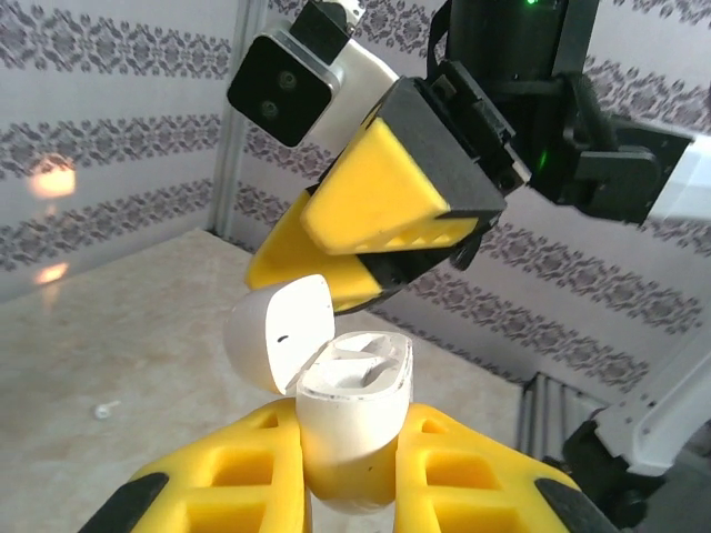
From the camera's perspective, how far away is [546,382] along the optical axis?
78.4cm

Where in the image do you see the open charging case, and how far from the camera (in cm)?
(350,416), 7.3 cm

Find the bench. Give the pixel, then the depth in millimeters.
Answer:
(67, 368), 532 millimeters

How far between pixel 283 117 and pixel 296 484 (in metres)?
0.173

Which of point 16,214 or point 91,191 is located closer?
point 16,214

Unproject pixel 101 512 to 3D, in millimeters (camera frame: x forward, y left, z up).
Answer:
(53, 31, -30)

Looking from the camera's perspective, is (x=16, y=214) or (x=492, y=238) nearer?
(x=16, y=214)

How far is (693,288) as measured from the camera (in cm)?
65.8

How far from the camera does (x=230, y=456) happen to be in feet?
0.224

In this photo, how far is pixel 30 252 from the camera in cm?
61.7

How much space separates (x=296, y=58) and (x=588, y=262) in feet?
2.205

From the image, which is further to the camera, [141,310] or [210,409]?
[141,310]

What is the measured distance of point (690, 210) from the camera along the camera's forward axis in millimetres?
275

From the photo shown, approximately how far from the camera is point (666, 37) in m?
0.585

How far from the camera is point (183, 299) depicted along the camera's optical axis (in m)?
0.709

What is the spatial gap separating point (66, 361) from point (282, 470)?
0.592 m

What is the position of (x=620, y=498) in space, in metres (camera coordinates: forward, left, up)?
(0.438, -0.276, -0.231)

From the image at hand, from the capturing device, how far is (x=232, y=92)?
198 millimetres

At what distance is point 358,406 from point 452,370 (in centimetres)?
70.7
